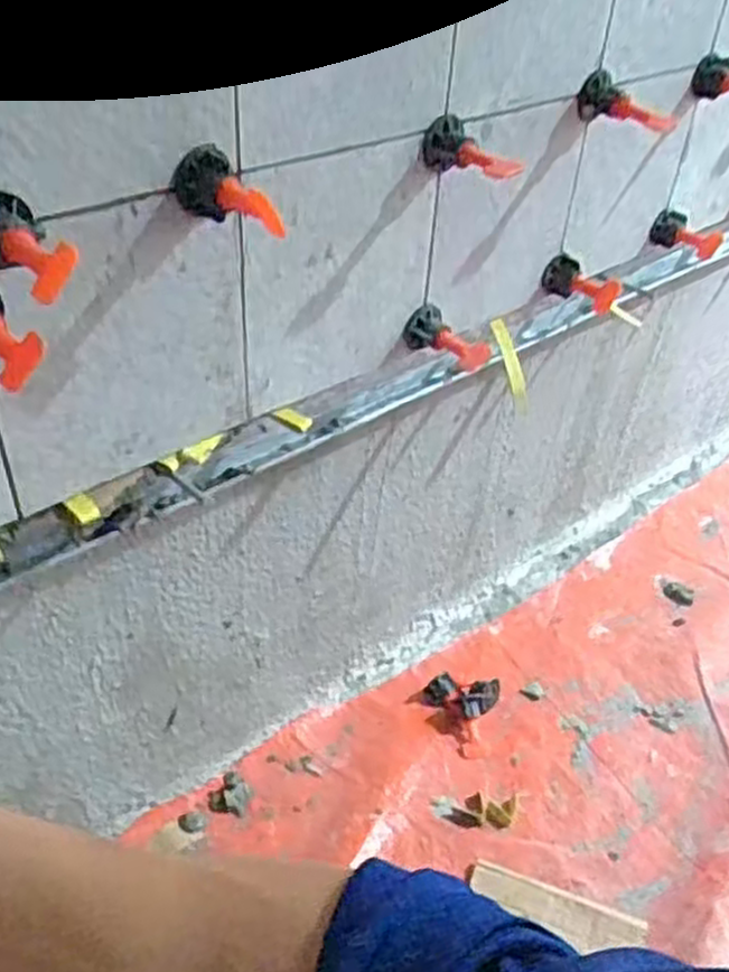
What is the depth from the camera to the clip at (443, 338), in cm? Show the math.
Edge pixels: (408, 317), (480, 368)
Physical span parallel to the image plane ≈ 6.2 cm
Span in the image = √((480 − 408)² + (368 − 317)²) = 88 px
Focal length ≈ 890 px
Distance from the camera = focal length × physical span ÷ span in the image = 890 × 6.2 ÷ 88 = 62.7 cm
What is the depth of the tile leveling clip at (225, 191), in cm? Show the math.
Edge pixels: (191, 148), (280, 238)
Physical span parallel to the image plane ≈ 6.2 cm
Span in the image = √((280 − 191)² + (238 − 148)²) = 127 px
Distance from the camera = focal length × physical span ÷ span in the image = 890 × 6.2 ÷ 127 = 43.4 cm
